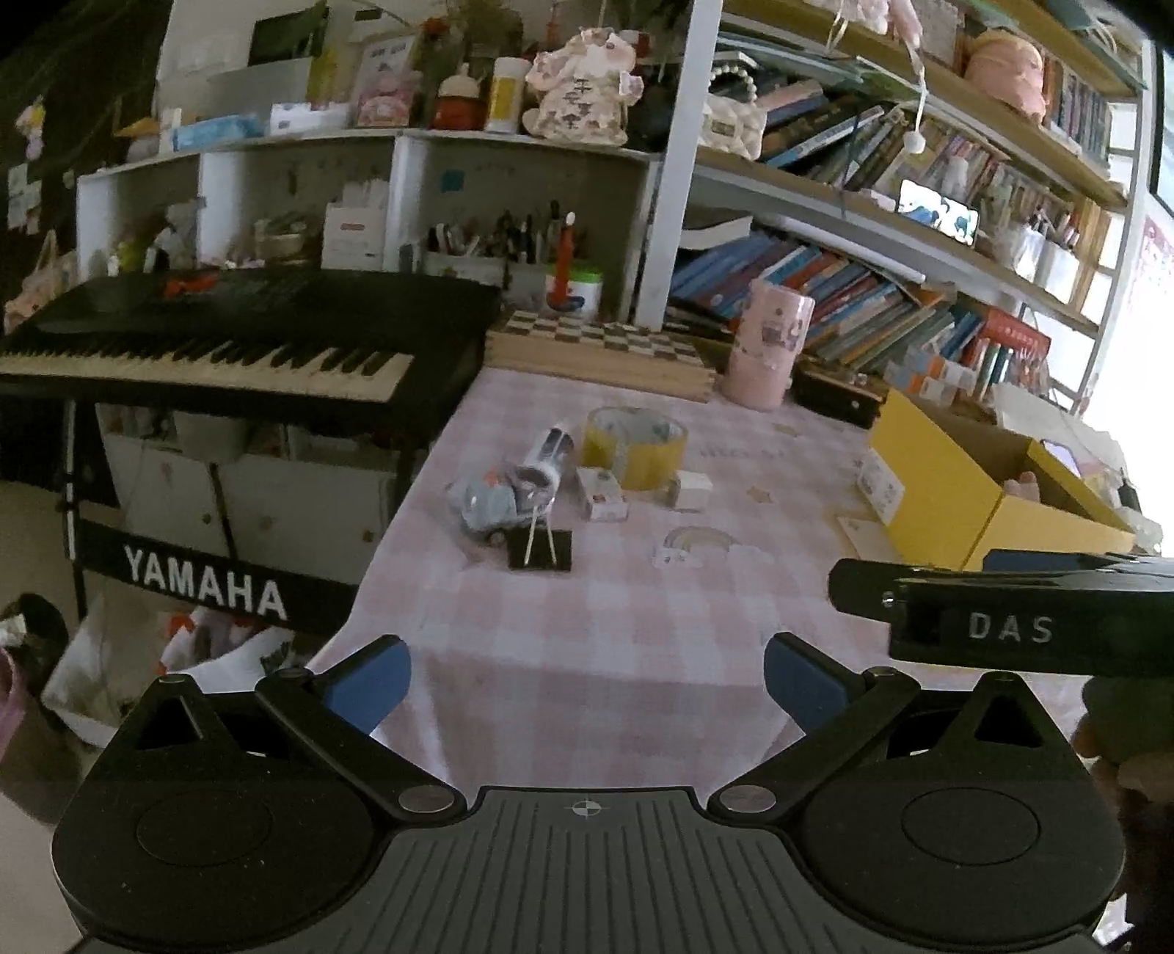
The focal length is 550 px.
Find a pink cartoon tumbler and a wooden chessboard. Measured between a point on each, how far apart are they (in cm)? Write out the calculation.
Pink cartoon tumbler: pixel (776, 316), depth ≈ 63.5 cm
Wooden chessboard: pixel (625, 356), depth ≈ 65.3 cm
Gap in the image plane ≈ 20.0 cm
Depth gap = 65.3 - 63.5 = 1.8 cm
Distance = √(gap in the image plane² + depth gap²) = √(20.0² + 1.8²) = 20.1 cm
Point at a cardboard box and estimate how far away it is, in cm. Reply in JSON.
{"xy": [352, 233], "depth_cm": 78.0}
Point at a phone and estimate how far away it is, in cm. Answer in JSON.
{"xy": [919, 203], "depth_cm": 68.3}
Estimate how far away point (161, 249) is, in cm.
75.0
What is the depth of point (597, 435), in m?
0.46
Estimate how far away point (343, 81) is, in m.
0.74
